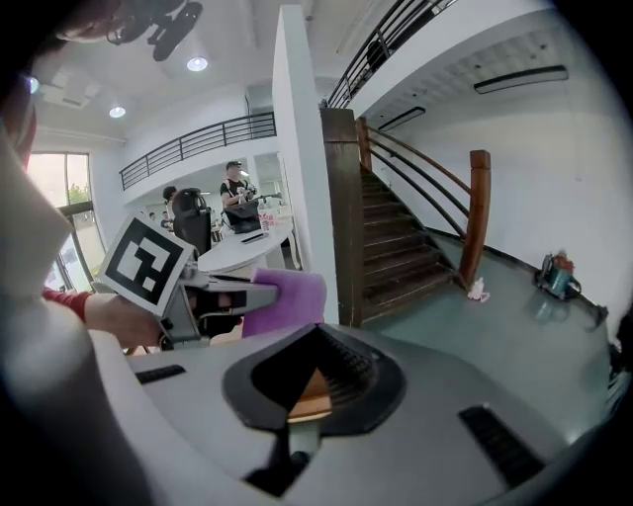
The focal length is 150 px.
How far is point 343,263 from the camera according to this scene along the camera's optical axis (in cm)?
66.7

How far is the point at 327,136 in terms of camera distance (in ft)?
1.568

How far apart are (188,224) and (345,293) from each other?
946 mm

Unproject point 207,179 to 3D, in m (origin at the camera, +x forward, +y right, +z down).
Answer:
(3.730, -3.423, -2.204)

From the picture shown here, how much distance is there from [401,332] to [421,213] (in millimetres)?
2597

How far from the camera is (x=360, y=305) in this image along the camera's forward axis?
0.782 m

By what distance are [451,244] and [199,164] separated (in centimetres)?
581.7

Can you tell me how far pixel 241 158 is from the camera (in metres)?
3.284

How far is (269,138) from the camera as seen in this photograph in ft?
10.682

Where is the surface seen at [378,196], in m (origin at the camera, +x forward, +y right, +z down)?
(1.772, 0.768, -0.697)

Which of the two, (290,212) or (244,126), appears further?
(244,126)

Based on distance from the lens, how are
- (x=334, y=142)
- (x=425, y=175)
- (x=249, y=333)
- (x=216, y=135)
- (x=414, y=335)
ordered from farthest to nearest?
(x=216, y=135)
(x=425, y=175)
(x=414, y=335)
(x=334, y=142)
(x=249, y=333)

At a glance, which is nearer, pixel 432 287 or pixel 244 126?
pixel 432 287

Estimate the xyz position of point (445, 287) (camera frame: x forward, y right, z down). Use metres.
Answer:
(1.187, 1.253, 0.359)

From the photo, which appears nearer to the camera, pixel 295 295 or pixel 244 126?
pixel 295 295

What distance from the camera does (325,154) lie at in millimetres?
501

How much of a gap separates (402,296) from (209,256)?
4.177ft

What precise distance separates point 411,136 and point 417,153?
4.810 feet

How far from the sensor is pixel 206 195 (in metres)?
4.246

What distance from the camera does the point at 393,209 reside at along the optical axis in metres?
1.666

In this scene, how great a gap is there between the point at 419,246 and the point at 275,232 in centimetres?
147.6

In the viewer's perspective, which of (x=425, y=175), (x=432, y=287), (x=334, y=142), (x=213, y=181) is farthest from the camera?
(x=213, y=181)

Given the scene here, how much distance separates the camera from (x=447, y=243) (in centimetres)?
194.0
